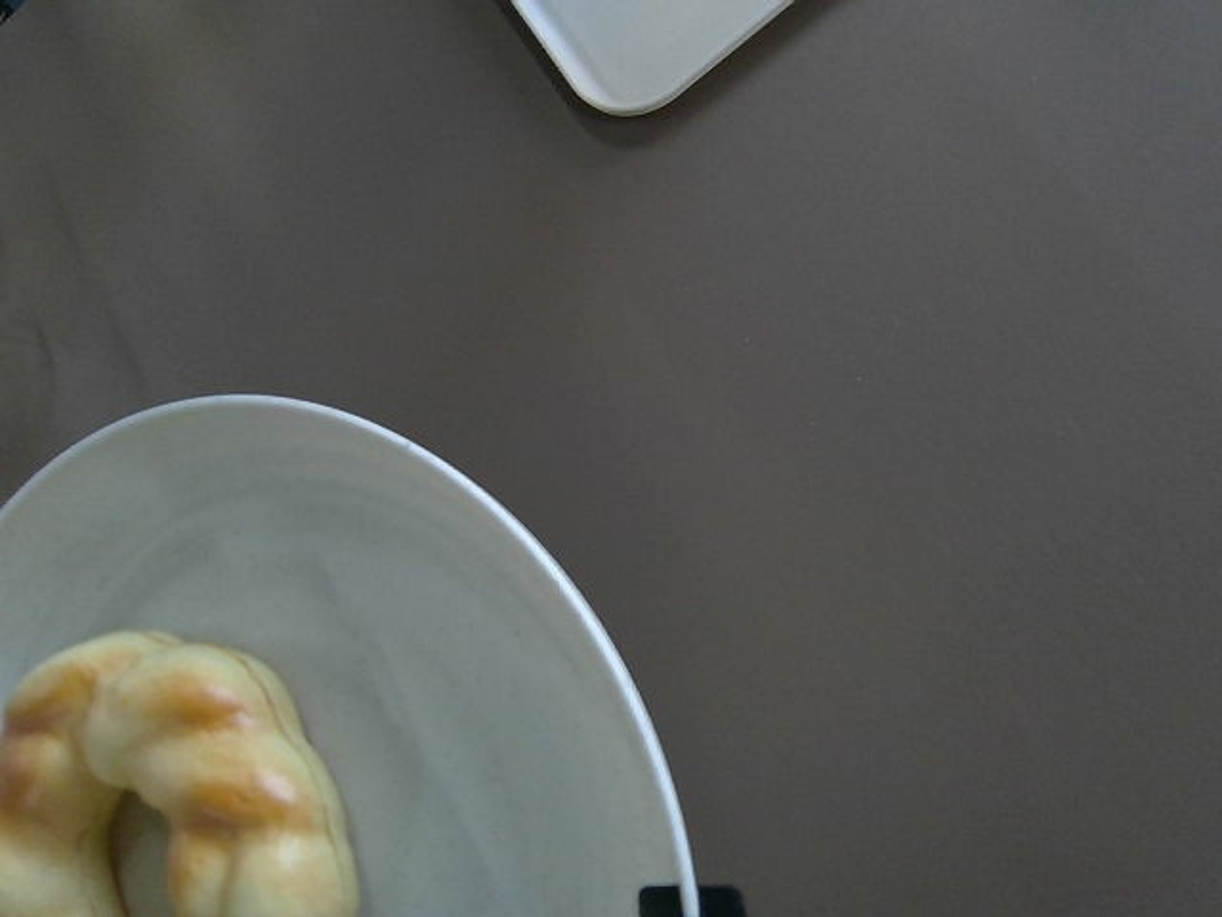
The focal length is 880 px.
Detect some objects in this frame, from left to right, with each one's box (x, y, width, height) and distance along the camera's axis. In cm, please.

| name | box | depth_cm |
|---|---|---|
| braided bread ring | [0, 632, 359, 285] | 18.1 |
| white plastic tray | [514, 0, 278, 115] | 40.6 |

